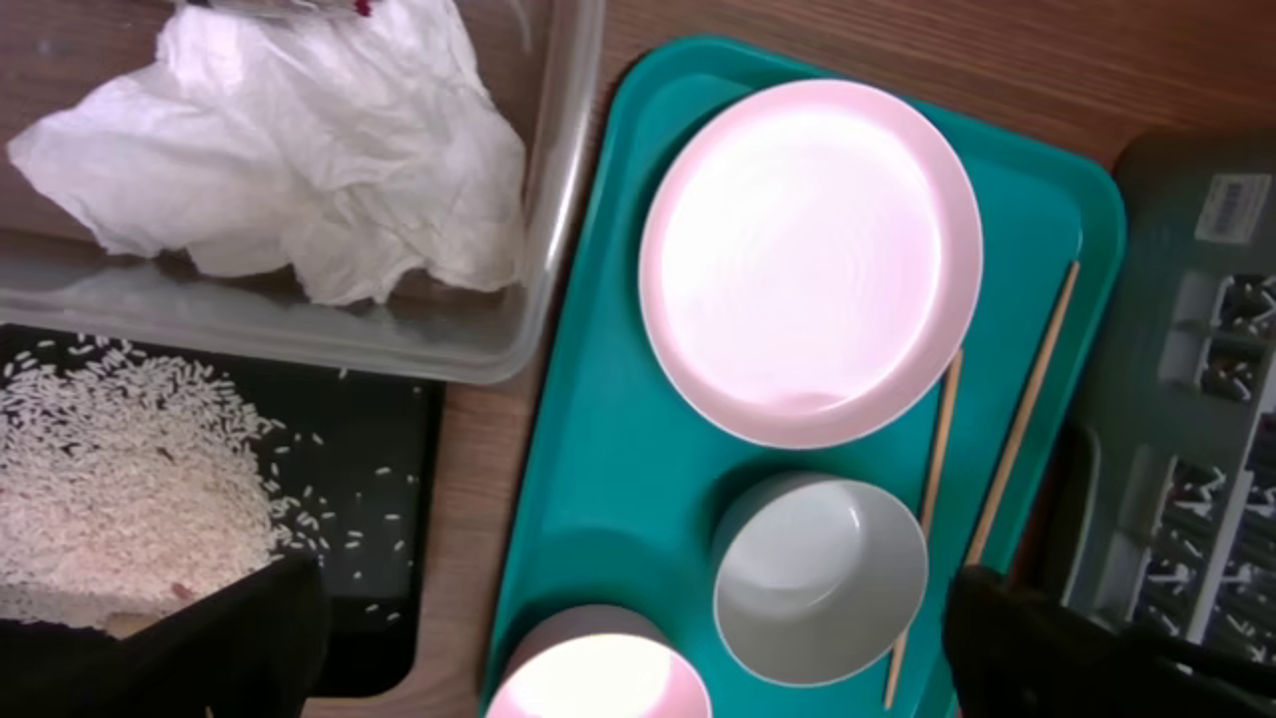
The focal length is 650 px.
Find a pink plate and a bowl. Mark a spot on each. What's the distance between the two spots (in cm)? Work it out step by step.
Pink plate: at (812, 258), depth ≈ 34.3 cm
Bowl: at (818, 541), depth ≈ 37.3 cm
Offset in the image plane ≈ 15.9 cm
Depth offset = 37.3 − 34.3 = 3.0 cm
Distance = √(offset in the image plane² + depth offset²) = √(15.9² + 3.0²) = 16.2 cm
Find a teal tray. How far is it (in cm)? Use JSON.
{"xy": [635, 477], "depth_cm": 35.7}
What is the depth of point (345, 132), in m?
0.278
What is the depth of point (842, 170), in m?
0.332
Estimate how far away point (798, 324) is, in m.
0.349
